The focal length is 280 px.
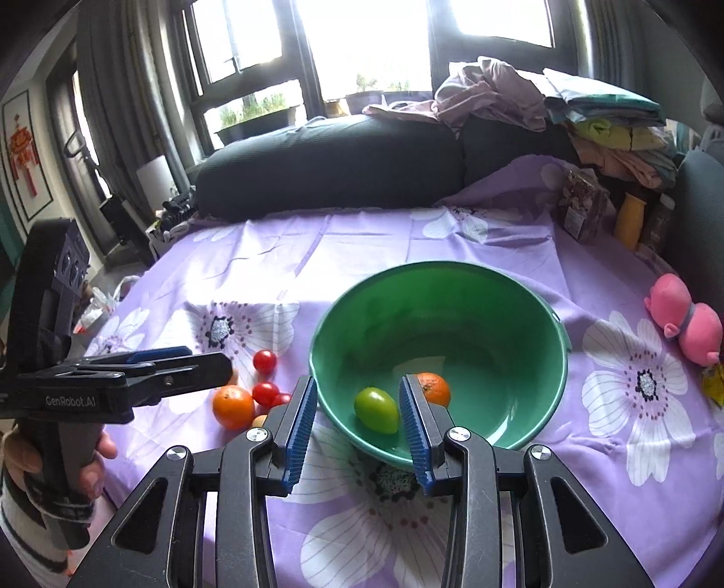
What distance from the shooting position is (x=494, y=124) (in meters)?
0.459

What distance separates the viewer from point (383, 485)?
0.194m

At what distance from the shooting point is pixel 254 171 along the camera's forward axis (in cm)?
63.2

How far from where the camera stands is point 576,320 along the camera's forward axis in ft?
0.839

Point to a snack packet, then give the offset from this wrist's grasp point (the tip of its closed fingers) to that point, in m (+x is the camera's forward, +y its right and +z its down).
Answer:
(584, 208), offset (0.236, 0.411, -0.225)

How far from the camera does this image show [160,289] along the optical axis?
485 mm

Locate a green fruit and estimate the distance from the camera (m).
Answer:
(376, 410), 0.223 m

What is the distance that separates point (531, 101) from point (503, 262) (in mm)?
365

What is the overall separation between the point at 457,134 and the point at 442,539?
0.675 m

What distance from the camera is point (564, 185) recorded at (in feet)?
1.328

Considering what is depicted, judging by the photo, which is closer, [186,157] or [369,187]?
[369,187]

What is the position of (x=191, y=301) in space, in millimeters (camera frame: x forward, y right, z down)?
(384, -267, -14)

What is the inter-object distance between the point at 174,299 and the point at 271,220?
30.6cm

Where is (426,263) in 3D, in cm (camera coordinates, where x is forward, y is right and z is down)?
(27.7, 6.7, -4.9)

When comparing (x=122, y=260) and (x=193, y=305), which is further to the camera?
(x=122, y=260)

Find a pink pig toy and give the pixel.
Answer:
(683,316)

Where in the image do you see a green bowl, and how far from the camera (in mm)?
[435,267], 278 mm

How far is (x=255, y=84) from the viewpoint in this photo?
94.2 centimetres

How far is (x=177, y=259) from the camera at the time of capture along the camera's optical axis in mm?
574

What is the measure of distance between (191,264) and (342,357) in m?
0.470

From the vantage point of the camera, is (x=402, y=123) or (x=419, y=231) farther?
(x=402, y=123)
